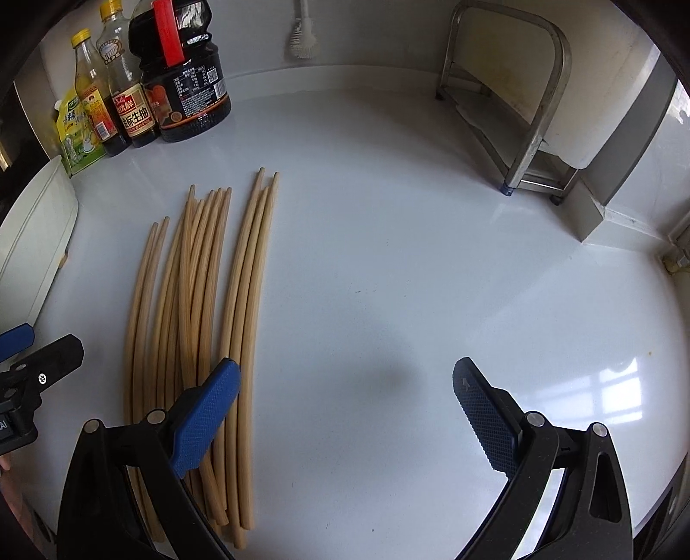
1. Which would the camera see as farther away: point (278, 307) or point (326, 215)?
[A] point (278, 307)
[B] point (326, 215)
[B] point (326, 215)
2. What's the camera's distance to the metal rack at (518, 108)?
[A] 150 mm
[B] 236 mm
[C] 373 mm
[A] 150 mm
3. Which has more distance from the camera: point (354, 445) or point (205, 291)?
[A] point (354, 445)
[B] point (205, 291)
[B] point (205, 291)
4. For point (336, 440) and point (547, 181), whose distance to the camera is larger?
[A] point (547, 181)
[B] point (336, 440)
[A] point (547, 181)
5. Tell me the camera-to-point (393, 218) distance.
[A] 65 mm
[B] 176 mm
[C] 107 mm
[B] 176 mm
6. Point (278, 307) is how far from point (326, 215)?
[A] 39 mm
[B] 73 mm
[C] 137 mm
[B] 73 mm
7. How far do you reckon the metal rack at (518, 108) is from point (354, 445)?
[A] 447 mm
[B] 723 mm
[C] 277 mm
[C] 277 mm
